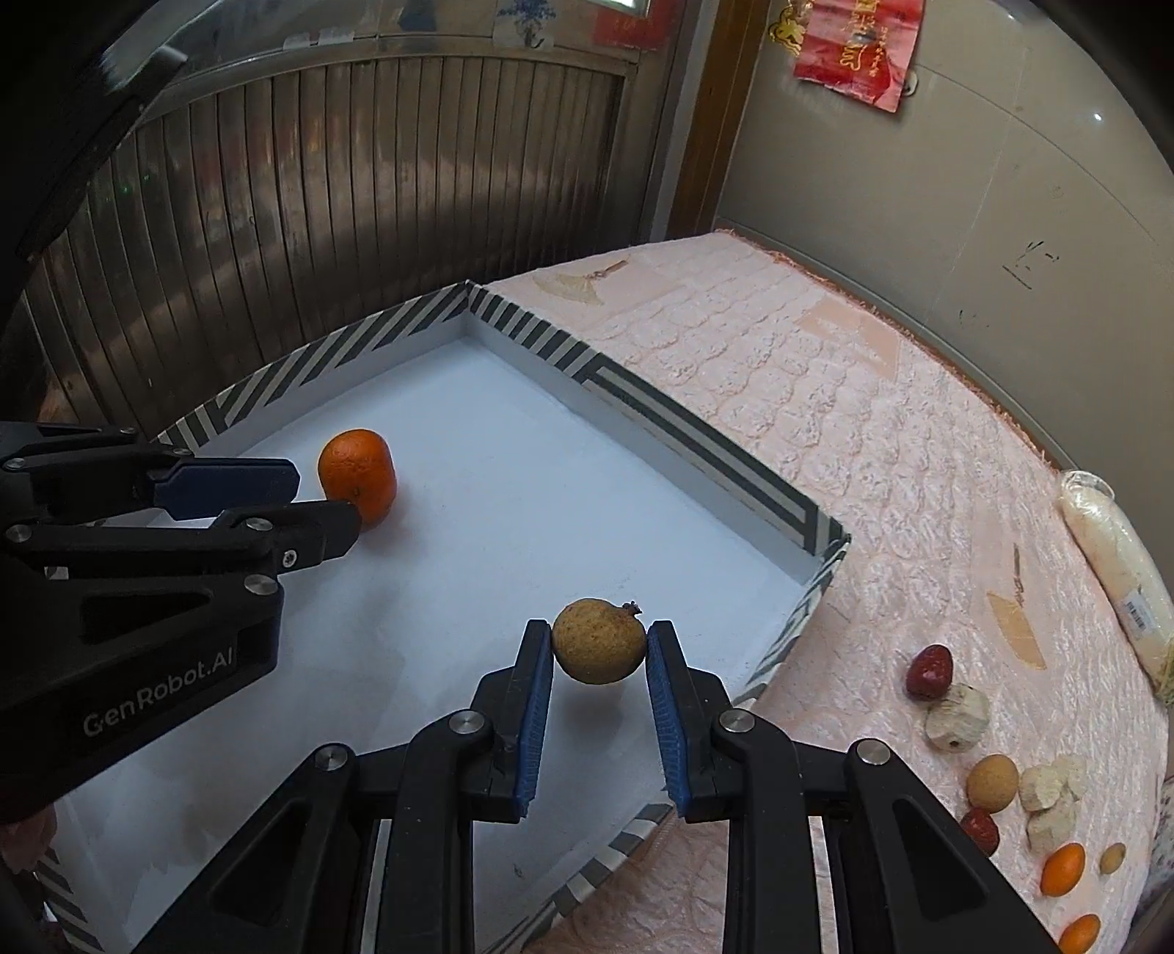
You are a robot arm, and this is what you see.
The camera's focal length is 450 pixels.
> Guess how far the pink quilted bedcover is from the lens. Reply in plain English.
The depth is 22.9 cm.
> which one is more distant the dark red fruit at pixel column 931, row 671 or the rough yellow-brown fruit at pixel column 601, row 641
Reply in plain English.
The dark red fruit, by depth.
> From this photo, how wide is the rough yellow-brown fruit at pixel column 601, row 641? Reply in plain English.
Around 2.4 cm across.
